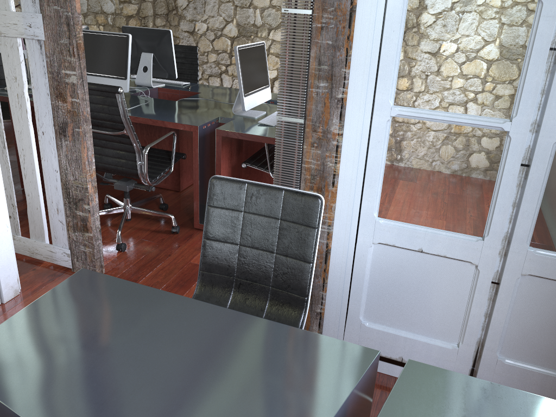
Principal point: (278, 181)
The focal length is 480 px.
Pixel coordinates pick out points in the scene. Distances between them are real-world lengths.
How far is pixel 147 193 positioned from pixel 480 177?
9.06 feet

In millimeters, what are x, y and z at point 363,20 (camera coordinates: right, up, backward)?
(298, 560, -1675)

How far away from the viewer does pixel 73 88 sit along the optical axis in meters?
2.31

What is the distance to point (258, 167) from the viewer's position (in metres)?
3.17

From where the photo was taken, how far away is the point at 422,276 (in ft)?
6.33

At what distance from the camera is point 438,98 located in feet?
5.53

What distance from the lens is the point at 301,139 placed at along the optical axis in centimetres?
190

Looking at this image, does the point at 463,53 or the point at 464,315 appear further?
the point at 464,315

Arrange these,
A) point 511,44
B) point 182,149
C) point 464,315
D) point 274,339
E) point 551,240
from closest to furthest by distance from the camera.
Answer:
point 274,339
point 511,44
point 551,240
point 464,315
point 182,149

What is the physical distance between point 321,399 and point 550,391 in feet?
4.15

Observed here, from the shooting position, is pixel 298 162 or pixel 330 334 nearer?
pixel 298 162

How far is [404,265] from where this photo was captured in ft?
6.37

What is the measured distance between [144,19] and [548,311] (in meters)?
4.85

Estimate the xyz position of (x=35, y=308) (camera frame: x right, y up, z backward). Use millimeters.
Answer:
(-699, -366, -1385)

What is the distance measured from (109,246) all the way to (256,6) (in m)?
2.92

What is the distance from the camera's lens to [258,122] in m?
3.16

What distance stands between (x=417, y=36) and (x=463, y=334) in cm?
118

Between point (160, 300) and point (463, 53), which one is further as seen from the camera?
point (463, 53)

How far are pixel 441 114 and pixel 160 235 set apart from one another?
212 centimetres

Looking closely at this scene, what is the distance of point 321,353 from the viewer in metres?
1.27

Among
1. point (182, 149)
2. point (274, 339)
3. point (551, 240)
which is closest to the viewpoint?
point (274, 339)

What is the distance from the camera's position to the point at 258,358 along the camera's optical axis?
124 cm

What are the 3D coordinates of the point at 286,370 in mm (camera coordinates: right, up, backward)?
(21, -475, -1211)
